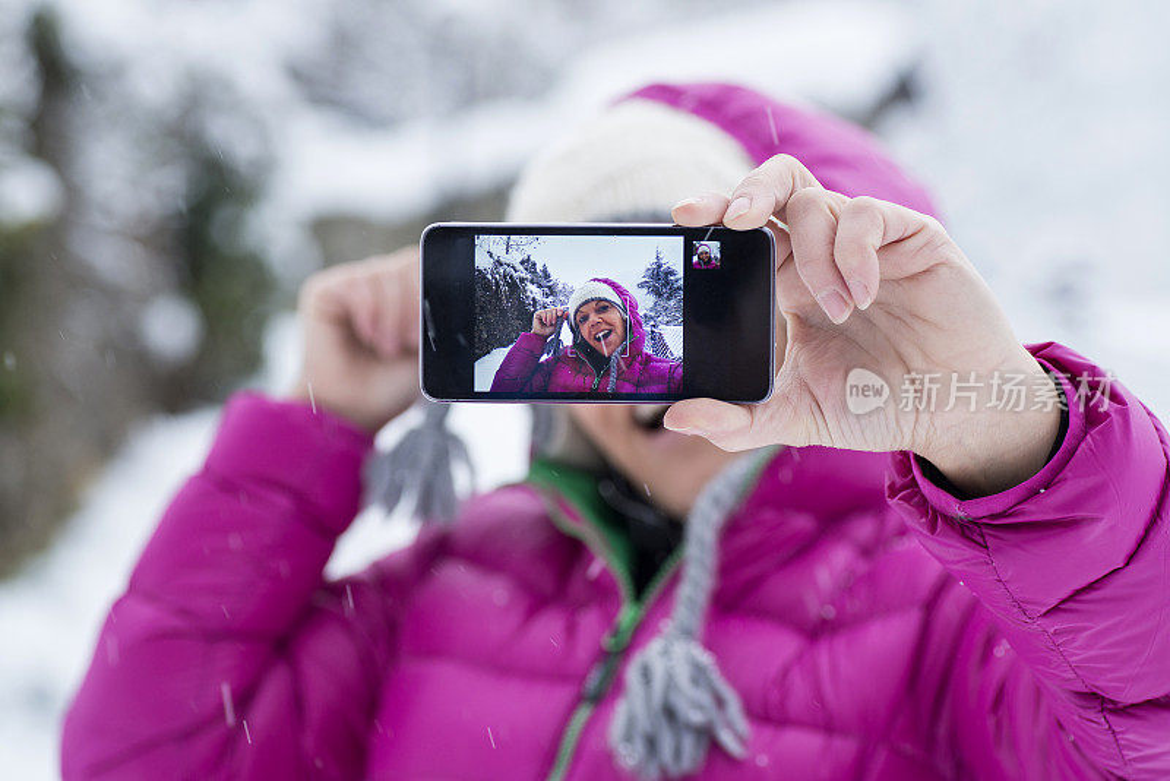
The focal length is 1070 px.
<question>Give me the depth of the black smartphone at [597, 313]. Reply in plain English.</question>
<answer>The camera depth at the black smartphone at [597, 313] is 18.4 in.</answer>
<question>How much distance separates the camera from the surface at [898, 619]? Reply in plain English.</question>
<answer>The surface at [898, 619] sits 23.1 in from the camera.</answer>
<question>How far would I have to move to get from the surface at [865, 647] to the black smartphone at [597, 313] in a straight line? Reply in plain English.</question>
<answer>In the real scene, the surface at [865, 647] and the black smartphone at [597, 313] are separated by 10.2 in, point to point.</answer>
